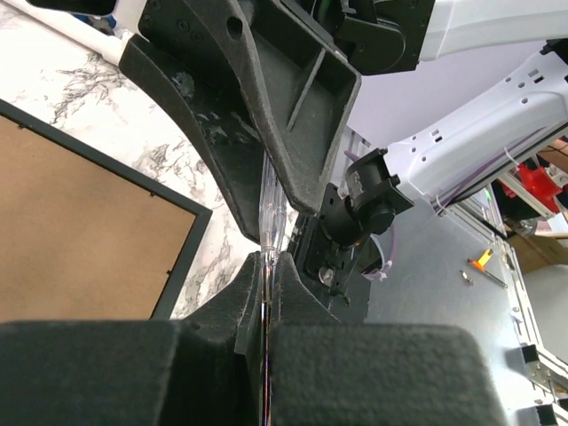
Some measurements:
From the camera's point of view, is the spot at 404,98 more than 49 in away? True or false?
False.
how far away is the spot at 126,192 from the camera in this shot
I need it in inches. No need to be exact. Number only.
15
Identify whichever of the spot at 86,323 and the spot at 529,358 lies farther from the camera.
spot at 529,358
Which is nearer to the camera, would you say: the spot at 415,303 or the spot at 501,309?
spot at 415,303
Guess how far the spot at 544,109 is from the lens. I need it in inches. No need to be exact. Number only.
13
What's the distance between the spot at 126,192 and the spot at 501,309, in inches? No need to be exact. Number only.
29
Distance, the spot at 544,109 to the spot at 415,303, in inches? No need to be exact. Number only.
13
